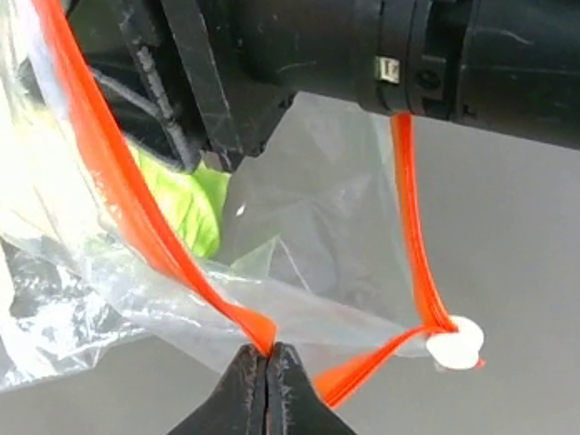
- nearer to lens (the spot at pixel (344, 29) / the spot at pixel (340, 215)): The spot at pixel (344, 29).
- point-to-point distance the spot at pixel (77, 347)–the spot at pixel (340, 215): 13 cm.
- depth at the spot at pixel (9, 339): 27 cm.
- line length the spot at pixel (425, 379) to the spot at pixel (344, 29): 20 cm.
- distance from the spot at pixel (9, 339) to the spot at pixel (340, 82): 19 cm.
- range to the spot at pixel (254, 84): 18 cm.
- less depth (the spot at pixel (340, 82) vs the spot at pixel (425, 379)): The spot at pixel (340, 82).
